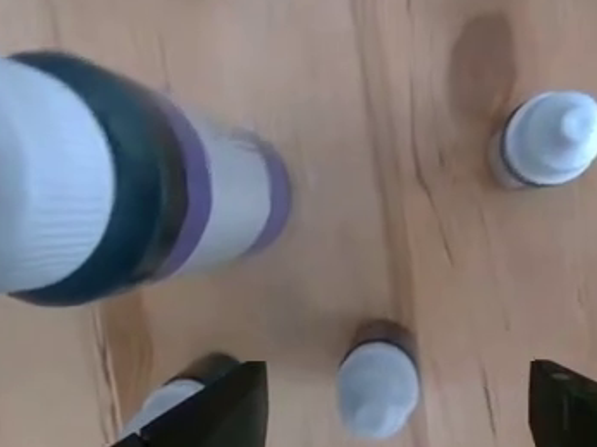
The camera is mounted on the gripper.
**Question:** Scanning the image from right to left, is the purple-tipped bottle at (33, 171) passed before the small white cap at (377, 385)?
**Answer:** No

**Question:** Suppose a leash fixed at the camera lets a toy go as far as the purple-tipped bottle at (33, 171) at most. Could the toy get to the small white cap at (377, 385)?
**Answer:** No

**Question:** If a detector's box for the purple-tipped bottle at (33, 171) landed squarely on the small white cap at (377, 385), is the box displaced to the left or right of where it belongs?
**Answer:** Right

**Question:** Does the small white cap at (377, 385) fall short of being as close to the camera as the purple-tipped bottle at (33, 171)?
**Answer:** Yes

